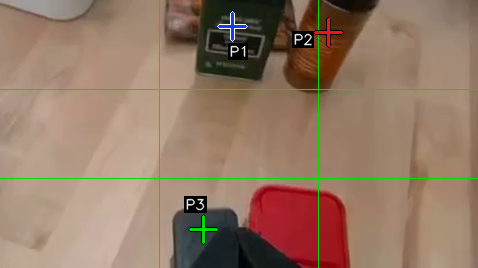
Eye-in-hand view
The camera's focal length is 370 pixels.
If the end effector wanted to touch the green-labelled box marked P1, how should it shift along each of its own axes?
Right by 1.5 centimeters / up by 7.1 centimeters / forward by 19.8 centimeters.
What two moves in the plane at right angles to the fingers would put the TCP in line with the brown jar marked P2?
Right by 8.3 centimeters / up by 6.7 centimeters.
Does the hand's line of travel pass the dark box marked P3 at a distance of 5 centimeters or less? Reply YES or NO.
YES.
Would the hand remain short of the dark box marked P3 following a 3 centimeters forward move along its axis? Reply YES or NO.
YES.
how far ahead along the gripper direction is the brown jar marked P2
18.9 centimeters.
